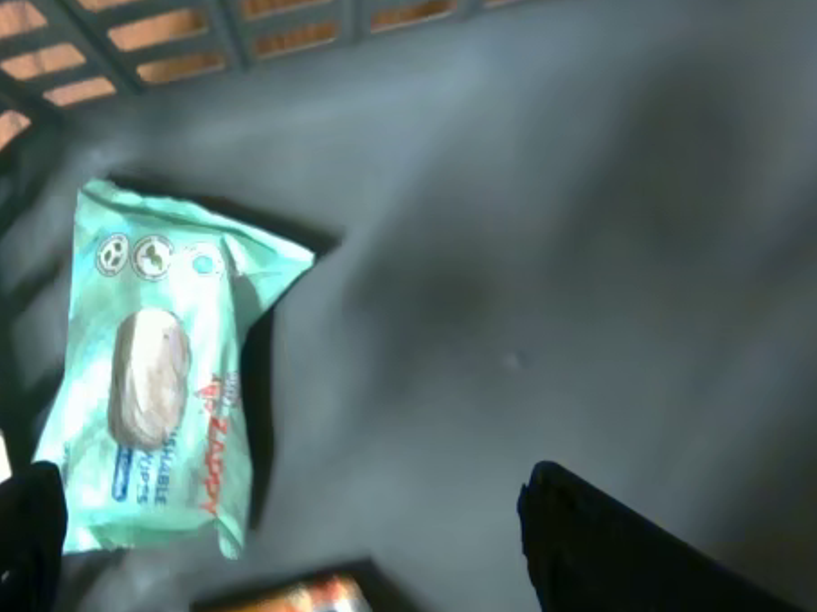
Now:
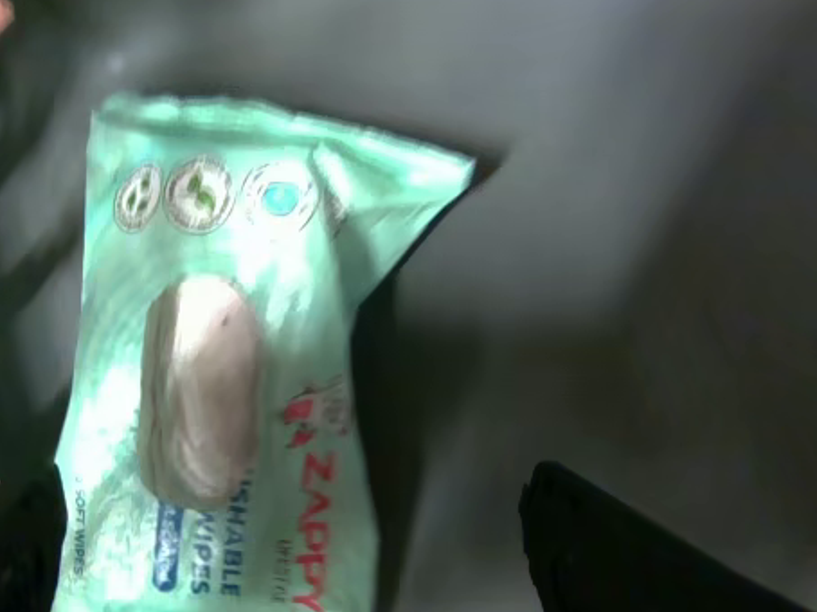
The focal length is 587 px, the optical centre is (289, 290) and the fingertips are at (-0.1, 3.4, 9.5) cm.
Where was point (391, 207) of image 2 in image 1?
[269, 272]
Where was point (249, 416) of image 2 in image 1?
[177, 394]
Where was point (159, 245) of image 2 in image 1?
[126, 287]
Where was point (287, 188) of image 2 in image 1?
[208, 257]
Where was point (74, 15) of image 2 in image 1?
[69, 124]
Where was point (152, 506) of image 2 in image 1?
[113, 449]
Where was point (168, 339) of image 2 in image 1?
[128, 345]
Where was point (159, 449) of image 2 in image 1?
[119, 413]
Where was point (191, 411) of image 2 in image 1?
[141, 390]
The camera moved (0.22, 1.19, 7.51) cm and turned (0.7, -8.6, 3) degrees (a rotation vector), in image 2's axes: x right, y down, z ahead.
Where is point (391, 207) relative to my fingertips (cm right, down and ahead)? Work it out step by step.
In image 1: (269, 272)
Lens distortion: small
Corrected for the turn = (269, 272) rotated by (-0.7, 8.6, -3) degrees = (357, 278)
Parallax in y = 278 - 207 = 71 px
Pixels from centre = 278 - 290 = -12 px
Depth = (focal length * move down - pixels from centre * move ahead) / parallax = (587 * 1.19 - (-12) * 7.51) / 71 = (698.53 - (-90.12)) / 71 = 788.65 / 71 = 11.1 cm
Right of the camera = (x - centre x) * depth / focal length = (391 - 289) * 11.1 / 587 = 1.9 cm
Down from the camera = (y - centre y) * depth / focal length = (207 - 290) * 11.1 / 587 = -1.6 cm
From the fingertips = (right, down, depth) - fingertips = (1.9, -1.6, 11.1) - (-0.1, 3.4, 9.5) = (2.0, -5.0, 1.6) cm
Would the fingertips close on that exact spot? no
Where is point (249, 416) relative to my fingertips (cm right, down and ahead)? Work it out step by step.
In image 1: (177, 394)
Lens distortion: small
Corrected for the turn = (177, 394) rotated by (-0.7, 8.6, -3) degrees = (272, 403)
Parallax in x = 272 - 249 = 23 px
Pixels from centre = 272 - 289 = -17 px
Depth = (focal length * move right - pixels from centre * move ahead) / parallax = (587 * 0.22 - (-17) * 7.51) / 23 = (129.14 - (-127.67)) / 23 = 256.81 / 23 = 11.2 cm
Right of the camera = (x - centre x) * depth / focal length = (249 - 289) * 11.2 / 587 = -0.8 cm
Down from the camera = (y - centre y) * depth / focal length = (416 - 290) * 11.2 / 587 = 2.4 cm
From the fingertips = (right, down, depth) - fingertips = (-0.8, 2.4, 11.2) - (-0.1, 3.4, 9.5) = (-0.7, -1.0, 1.7) cm
Would the fingertips close on that exact spot? no
